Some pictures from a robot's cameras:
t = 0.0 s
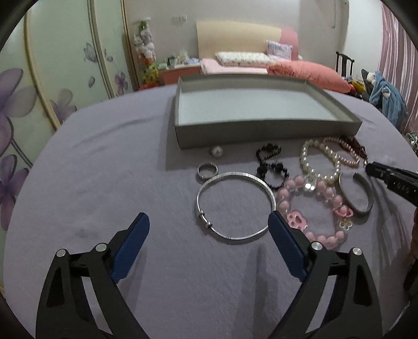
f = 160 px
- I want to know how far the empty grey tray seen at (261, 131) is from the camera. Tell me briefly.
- Depth: 18.0 cm.
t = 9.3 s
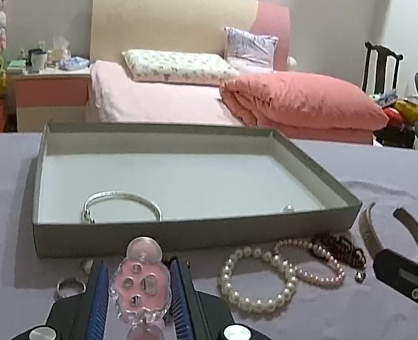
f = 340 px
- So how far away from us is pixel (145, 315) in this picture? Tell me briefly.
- Approximately 10.6 cm.
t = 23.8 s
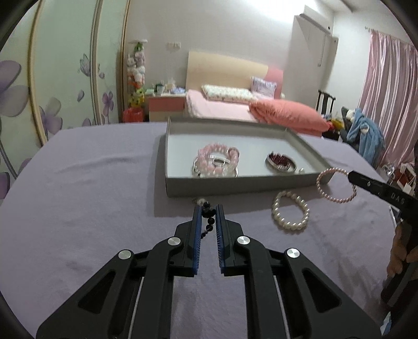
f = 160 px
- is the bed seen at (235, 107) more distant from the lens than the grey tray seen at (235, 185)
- yep
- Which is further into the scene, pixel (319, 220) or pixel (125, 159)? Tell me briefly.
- Pixel (125, 159) is the farther one.
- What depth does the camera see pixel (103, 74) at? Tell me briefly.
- About 111.6 cm from the camera.
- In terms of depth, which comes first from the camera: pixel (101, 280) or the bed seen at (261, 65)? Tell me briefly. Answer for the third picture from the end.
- The closer one is pixel (101, 280).
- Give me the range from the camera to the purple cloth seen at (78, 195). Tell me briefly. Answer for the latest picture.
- Looks like 17.4 cm.
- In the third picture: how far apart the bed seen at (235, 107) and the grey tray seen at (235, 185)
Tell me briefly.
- Straight line: 160.2 cm.
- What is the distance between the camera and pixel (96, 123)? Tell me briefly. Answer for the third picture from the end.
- I'd estimate 26.9 cm.
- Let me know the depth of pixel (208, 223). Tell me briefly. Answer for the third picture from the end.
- I'd estimate 12.9 cm.
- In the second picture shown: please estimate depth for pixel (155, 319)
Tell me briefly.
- Around 10.8 cm.
